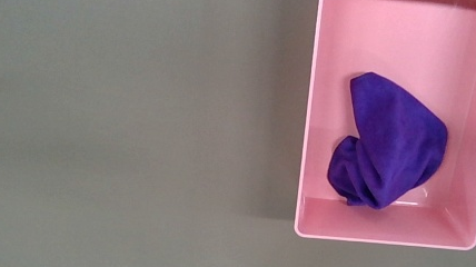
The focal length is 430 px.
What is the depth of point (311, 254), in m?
0.679
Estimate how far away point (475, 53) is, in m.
0.570
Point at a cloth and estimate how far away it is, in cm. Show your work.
Location: (398, 149)
Edge pixels: (374, 207), (404, 90)
Size in the image = sqrt((404 - 374)**2 + (207 - 90)**2) = 121 px
True size ~ 16.1 cm
Distance from the camera = focal length * true size / size in the image = 430 * 16.1 / 121 = 57.2 cm
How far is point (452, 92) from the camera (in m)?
0.589
